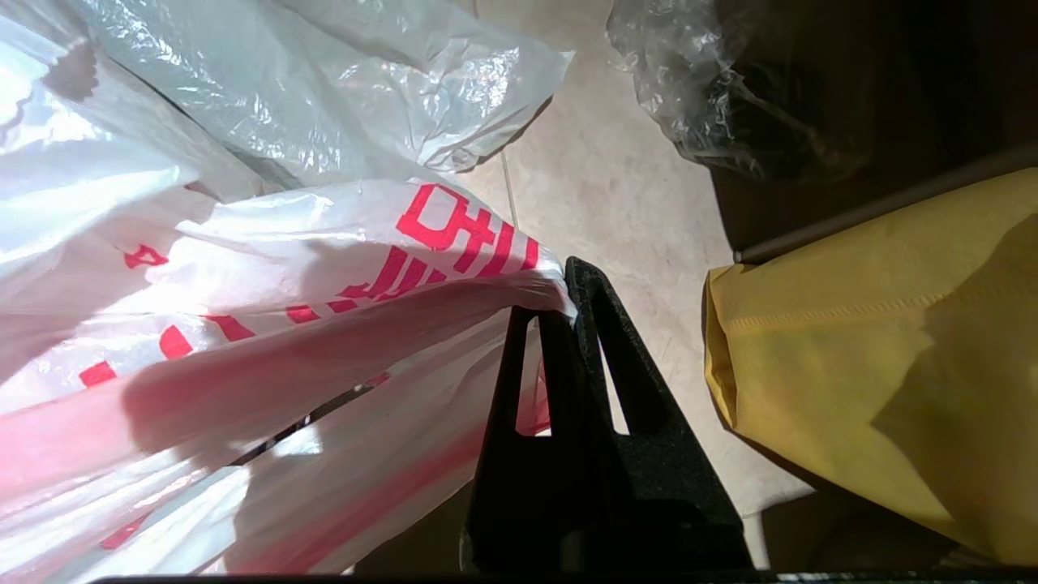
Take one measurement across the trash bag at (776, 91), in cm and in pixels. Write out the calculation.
Physical span ~ 20.8 cm
Edges: (636, 91), (872, 91)
Span in pixels = 872 - 636 = 236 px
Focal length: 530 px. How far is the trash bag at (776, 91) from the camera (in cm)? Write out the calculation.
Distance from the camera = focal length * physical span / span in pixels = 530 * 20.8 / 236 = 46.7 cm
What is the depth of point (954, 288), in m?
0.30
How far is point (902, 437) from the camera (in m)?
0.37
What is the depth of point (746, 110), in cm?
47.0
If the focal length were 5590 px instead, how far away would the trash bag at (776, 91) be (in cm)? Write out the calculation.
Distance from the camera = focal length * physical span / span in pixels = 5590 * 20.8 / 236 = 492.7 cm
